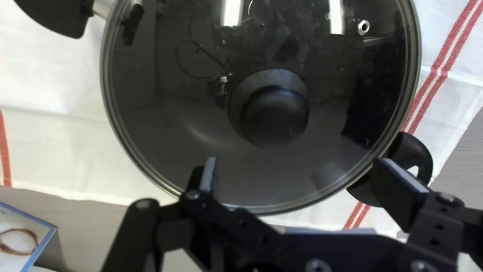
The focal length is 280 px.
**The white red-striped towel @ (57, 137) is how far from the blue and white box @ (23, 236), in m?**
0.154 meters.

